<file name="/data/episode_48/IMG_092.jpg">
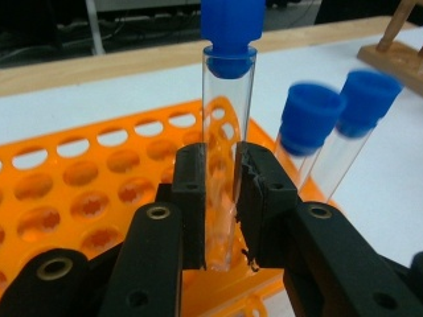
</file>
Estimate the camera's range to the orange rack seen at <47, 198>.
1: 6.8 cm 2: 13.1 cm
2
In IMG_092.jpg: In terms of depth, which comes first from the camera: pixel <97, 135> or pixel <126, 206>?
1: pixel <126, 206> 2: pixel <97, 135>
1
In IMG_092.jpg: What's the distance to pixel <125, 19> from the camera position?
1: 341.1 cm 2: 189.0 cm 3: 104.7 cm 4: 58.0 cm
2
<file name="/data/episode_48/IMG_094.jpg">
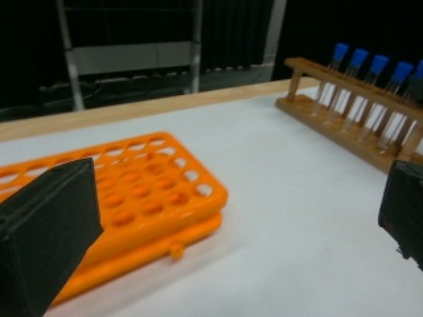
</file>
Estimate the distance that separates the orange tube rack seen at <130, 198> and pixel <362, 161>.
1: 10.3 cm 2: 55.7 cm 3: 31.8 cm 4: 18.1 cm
3
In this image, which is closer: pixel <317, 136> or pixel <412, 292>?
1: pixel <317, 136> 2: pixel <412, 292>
2
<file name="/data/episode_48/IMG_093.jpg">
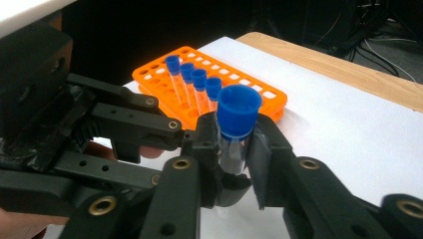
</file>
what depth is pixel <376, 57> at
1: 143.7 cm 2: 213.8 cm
1
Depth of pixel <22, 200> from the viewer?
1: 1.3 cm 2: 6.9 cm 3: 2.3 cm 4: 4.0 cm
2
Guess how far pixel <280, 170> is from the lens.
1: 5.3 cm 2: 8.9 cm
2
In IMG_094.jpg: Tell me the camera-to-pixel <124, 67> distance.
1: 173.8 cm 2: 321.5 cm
1
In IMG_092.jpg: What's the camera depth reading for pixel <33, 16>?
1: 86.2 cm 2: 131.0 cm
2
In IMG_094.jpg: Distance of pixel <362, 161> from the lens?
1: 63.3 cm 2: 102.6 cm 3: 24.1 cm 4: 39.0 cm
4
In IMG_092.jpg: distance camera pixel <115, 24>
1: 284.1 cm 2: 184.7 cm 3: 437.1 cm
2
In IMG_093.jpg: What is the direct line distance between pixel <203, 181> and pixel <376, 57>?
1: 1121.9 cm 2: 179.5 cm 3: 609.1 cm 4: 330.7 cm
2
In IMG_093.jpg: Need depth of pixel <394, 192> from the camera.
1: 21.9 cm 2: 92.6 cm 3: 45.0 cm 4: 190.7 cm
1
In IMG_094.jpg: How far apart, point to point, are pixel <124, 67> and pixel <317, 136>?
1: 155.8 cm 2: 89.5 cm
1
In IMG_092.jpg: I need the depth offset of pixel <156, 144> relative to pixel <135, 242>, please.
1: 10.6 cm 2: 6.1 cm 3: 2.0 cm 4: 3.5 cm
1
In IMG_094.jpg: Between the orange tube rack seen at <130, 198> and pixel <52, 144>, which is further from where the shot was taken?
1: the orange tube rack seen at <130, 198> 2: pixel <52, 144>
2
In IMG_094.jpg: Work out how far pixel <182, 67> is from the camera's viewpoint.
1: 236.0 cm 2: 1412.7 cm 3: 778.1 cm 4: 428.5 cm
1
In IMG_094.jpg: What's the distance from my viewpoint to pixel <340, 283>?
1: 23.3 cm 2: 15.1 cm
1
